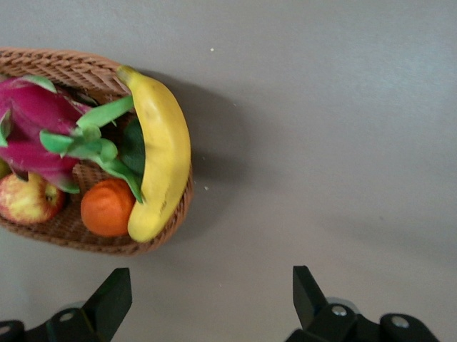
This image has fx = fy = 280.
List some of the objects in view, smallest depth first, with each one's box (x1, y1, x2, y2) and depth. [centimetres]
- yellow banana: [116, 66, 191, 242]; 24.4 cm
- pink dragon fruit: [0, 76, 91, 192]; 26.9 cm
- brown wicker basket: [0, 47, 193, 256]; 29.8 cm
- red yellow apple: [0, 173, 66, 225]; 34.3 cm

